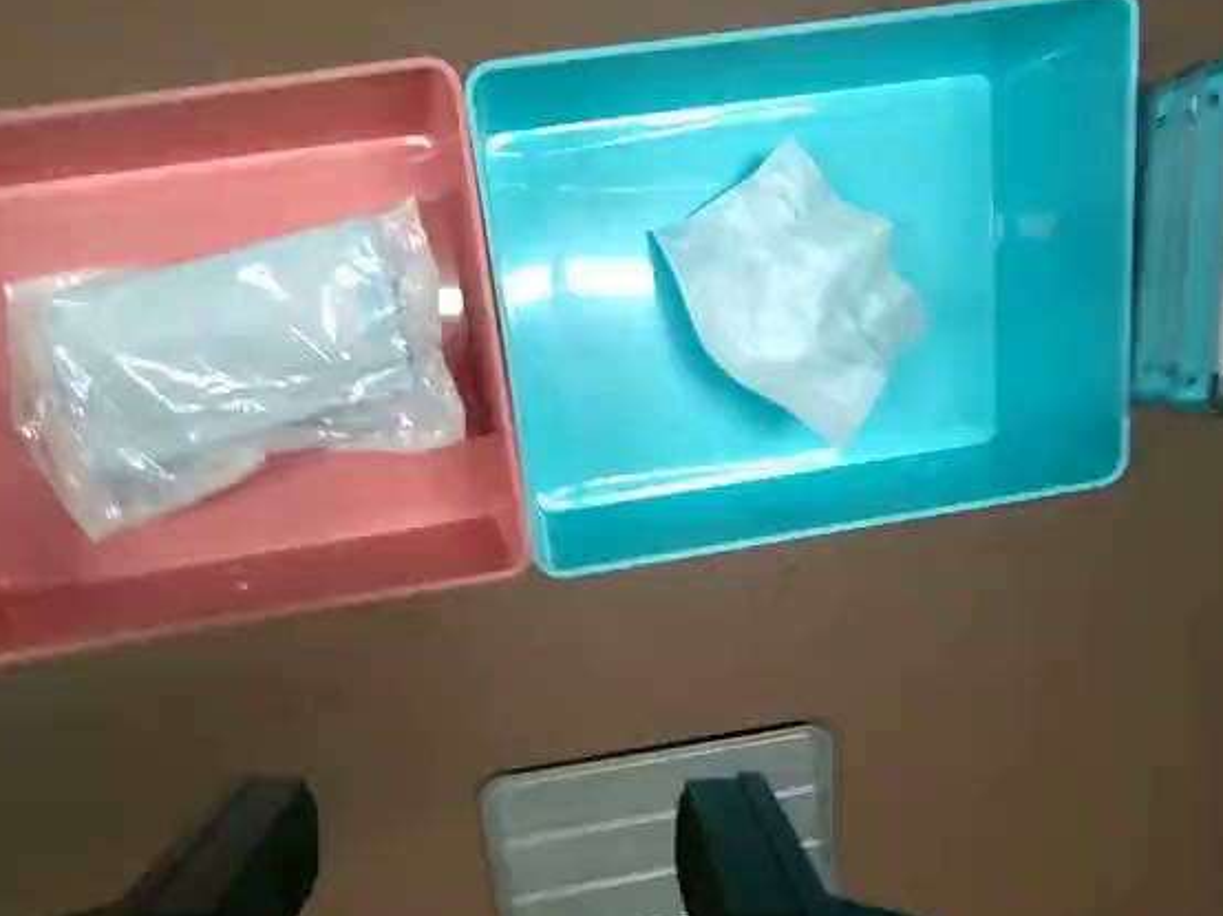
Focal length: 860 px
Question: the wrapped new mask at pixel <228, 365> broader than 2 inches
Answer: Yep.

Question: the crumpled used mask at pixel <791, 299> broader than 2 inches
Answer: Yep.

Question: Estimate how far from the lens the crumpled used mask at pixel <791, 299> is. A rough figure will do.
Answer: ~50 centimetres.

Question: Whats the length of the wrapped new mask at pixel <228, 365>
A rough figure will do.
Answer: ~23 centimetres.

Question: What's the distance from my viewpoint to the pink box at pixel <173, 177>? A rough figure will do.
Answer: ~46 centimetres.

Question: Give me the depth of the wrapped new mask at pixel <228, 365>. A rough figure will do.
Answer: ~45 centimetres.

